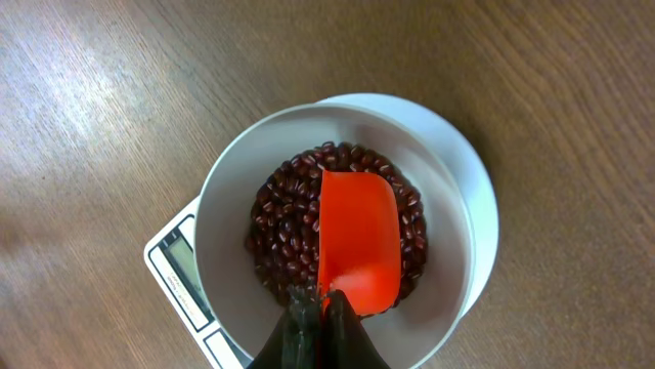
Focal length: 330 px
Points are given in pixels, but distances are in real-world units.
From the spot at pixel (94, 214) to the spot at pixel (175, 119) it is 10.8 cm.
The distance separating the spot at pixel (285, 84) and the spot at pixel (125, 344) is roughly 24.4 cm.
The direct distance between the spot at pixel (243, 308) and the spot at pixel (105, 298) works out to 17.8 cm.
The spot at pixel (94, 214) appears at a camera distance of 26.9 cm.
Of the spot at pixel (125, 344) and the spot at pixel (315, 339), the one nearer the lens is the spot at pixel (315, 339).
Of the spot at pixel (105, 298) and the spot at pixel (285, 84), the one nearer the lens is the spot at pixel (285, 84).
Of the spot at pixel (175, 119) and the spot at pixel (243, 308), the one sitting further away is the spot at pixel (175, 119).
